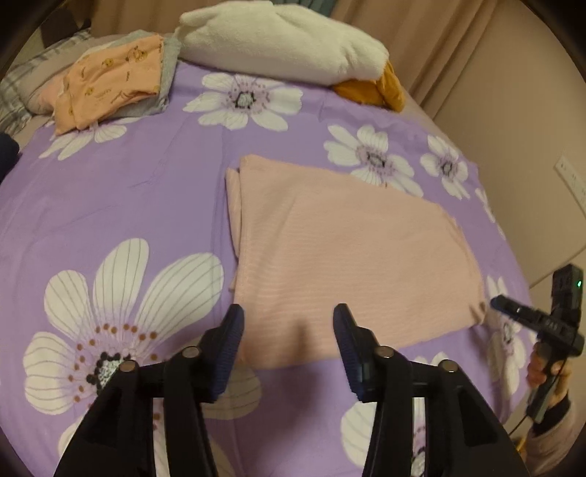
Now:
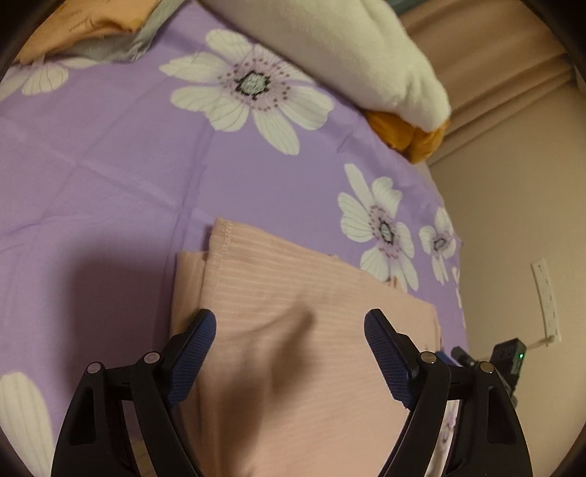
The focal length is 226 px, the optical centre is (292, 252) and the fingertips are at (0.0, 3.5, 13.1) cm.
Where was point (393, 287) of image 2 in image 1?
[385, 188]
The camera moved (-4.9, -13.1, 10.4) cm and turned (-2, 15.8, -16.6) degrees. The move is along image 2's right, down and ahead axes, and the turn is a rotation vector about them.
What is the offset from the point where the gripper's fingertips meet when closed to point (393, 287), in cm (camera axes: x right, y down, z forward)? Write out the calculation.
In image 1: (385, 188)
Lens distortion: too large to triangulate
Estimated depth ≈ 27.0 cm
Right of the camera ≈ 13.1 cm
Down from the camera ≈ 4.6 cm
From the fingertips = (right, down, depth) − fingertips = (13.1, 4.6, 27.0) − (0.0, 3.5, 13.1) = (13.1, 1.1, 13.9) cm
Between the fingers? no
